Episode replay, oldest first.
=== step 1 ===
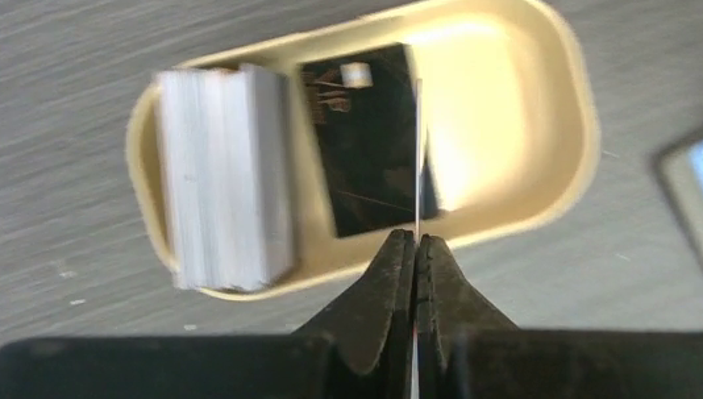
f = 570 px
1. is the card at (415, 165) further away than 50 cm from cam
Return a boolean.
false
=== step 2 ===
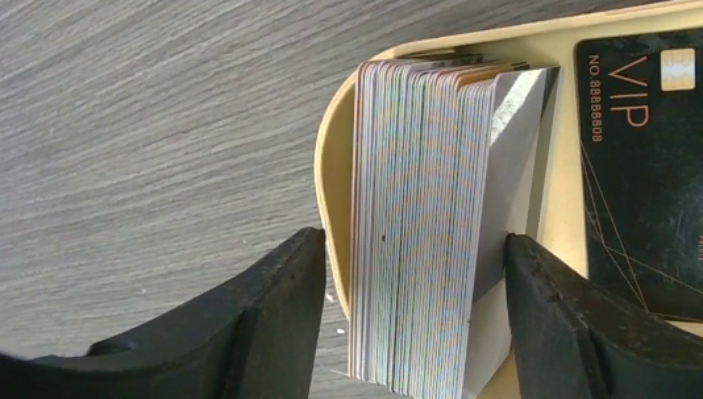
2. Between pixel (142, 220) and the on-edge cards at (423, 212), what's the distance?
approx 17 cm
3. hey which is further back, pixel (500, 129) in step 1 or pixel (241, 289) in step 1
It would be pixel (500, 129) in step 1.
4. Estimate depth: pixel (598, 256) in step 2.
17 cm or so.
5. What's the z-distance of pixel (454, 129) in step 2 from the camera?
13 cm.
